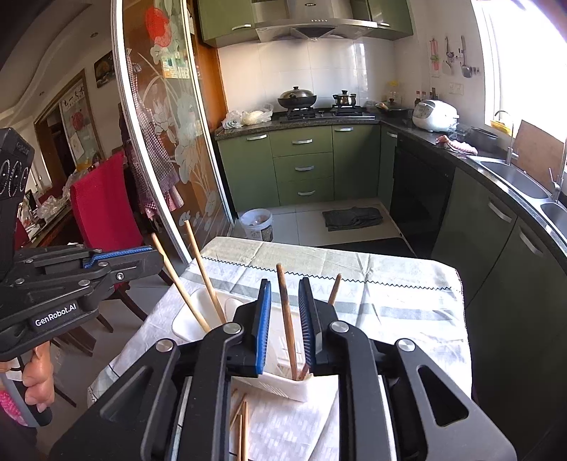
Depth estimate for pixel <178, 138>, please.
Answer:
That's 100.6 cm.
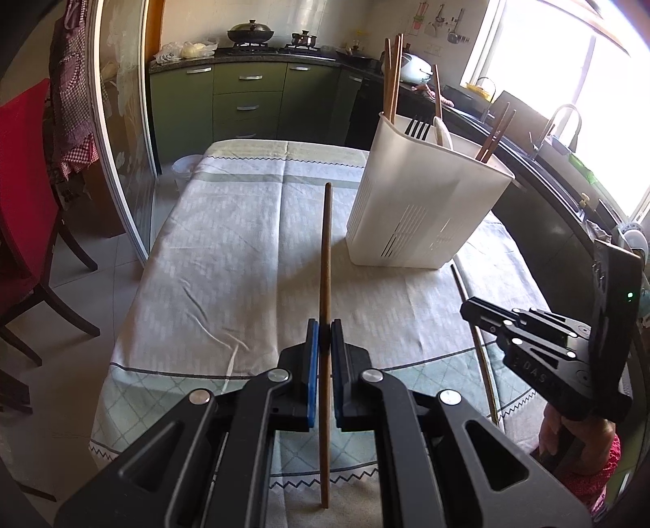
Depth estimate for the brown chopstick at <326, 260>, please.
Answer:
That's 14.5 cm.
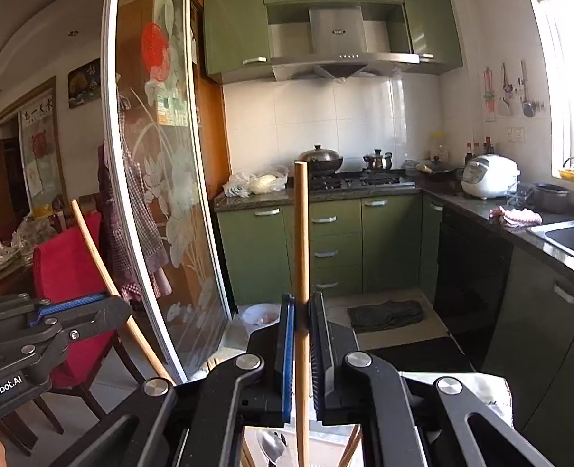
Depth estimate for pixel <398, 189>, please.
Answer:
That's 165.4 cm.
